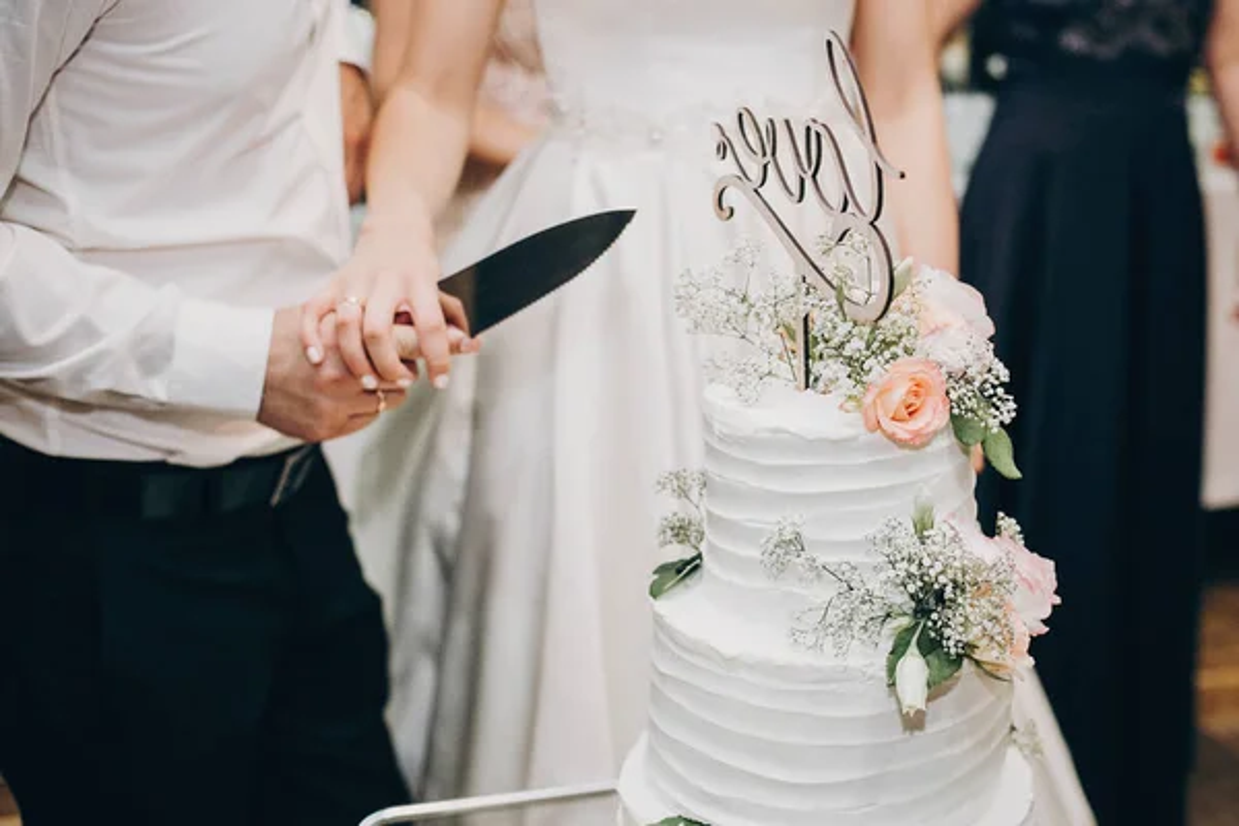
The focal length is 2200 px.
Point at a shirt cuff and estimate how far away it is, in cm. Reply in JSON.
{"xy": [219, 358], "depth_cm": 146.7}
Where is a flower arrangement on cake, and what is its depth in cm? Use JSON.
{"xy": [862, 356], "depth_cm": 124.3}
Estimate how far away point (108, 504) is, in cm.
149.1
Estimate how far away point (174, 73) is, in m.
1.447
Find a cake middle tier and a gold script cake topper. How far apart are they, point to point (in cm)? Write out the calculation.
Cake middle tier: pixel (812, 480), depth ≈ 122.2 cm
Gold script cake topper: pixel (806, 182), depth ≈ 126.4 cm
Gap in the image plane ≈ 17.0 cm
Depth gap = 126.4 − 122.2 = 4.2 cm
Straight-line distance = √(gap in the image plane² + depth gap²) = √(17.0² + 4.2²) = 17.5 cm
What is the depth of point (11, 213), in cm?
147.0
